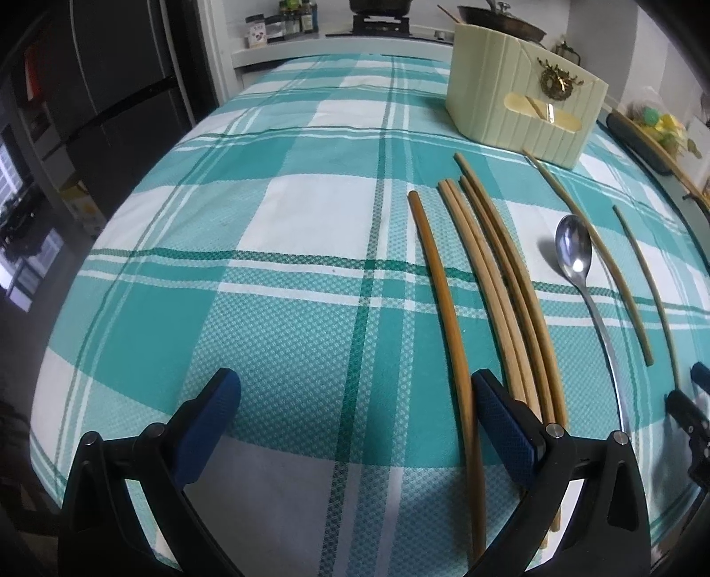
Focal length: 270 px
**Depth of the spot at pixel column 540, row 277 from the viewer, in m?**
It's 0.135 metres away.

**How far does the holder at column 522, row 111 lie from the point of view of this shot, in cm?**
Estimated at 17.9 centimetres.

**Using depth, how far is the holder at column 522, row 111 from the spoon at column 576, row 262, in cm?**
It comes to 16.4 centimetres.

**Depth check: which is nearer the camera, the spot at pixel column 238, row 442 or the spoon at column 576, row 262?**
The nearer one is the spot at pixel column 238, row 442.

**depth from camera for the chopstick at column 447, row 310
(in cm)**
About 12.3 centimetres from the camera.

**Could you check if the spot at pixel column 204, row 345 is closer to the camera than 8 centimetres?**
no

